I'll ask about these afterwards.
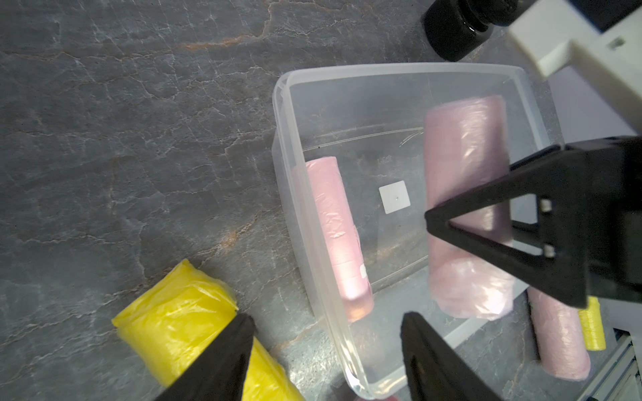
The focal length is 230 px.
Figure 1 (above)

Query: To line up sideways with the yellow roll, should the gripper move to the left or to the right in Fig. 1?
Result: Left.
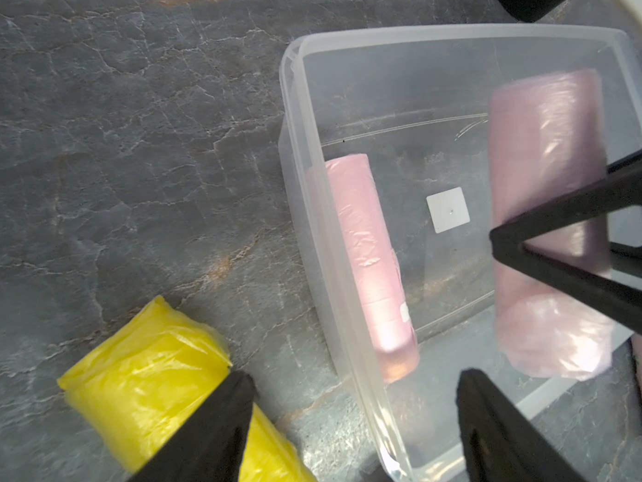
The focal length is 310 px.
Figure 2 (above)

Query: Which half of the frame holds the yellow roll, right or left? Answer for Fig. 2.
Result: Left.
